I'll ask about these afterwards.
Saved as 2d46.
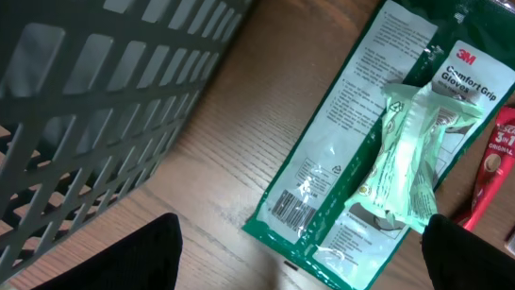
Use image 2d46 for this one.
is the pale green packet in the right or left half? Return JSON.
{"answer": "right"}

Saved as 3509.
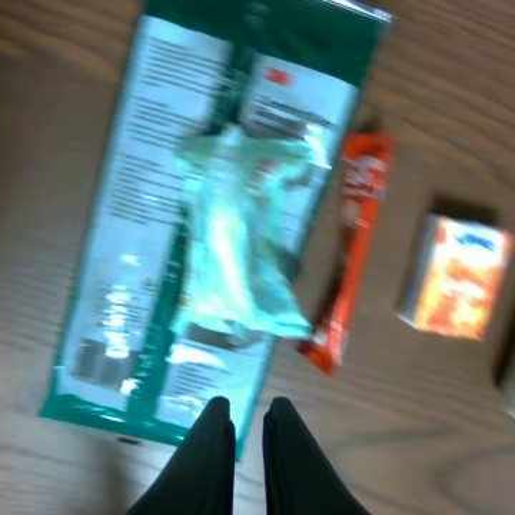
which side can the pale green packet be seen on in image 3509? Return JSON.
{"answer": "left"}

